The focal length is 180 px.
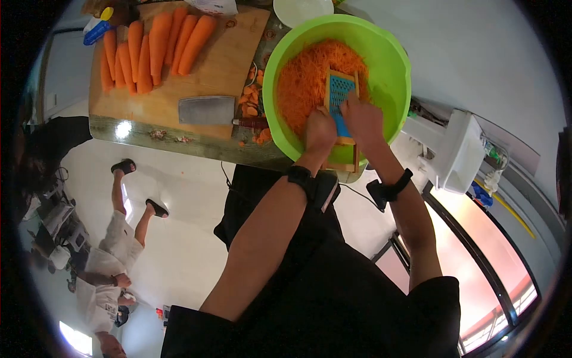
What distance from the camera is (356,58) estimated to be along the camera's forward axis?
0.438m

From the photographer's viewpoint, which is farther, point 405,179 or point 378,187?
point 378,187

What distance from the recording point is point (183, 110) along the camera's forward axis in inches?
18.09

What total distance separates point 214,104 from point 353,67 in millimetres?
421

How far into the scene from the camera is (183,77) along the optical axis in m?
0.401

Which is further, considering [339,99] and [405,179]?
[339,99]

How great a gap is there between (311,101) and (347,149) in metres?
0.170

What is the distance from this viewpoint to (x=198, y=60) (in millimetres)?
389

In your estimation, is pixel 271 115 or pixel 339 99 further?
pixel 339 99

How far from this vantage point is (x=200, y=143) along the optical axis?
54.2 cm

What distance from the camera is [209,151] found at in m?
0.563

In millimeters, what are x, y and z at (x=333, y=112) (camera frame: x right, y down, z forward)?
(106, -159, 441)

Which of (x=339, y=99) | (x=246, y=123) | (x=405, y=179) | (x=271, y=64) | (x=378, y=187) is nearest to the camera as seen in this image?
(x=271, y=64)

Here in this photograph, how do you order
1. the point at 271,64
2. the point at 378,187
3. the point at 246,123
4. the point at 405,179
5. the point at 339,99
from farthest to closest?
the point at 246,123 → the point at 339,99 → the point at 378,187 → the point at 405,179 → the point at 271,64

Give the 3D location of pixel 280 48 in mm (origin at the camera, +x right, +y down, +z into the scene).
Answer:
(-23, -245, 295)

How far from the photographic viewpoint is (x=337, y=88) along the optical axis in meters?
0.447

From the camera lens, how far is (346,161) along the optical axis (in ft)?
1.562

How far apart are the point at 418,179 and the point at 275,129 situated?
8.222 feet

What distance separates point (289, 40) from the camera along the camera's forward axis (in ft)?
0.945

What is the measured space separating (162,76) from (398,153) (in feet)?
7.938

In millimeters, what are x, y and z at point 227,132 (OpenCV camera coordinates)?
(-193, -125, 520)

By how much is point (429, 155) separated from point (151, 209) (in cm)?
325.3

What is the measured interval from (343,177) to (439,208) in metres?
2.020
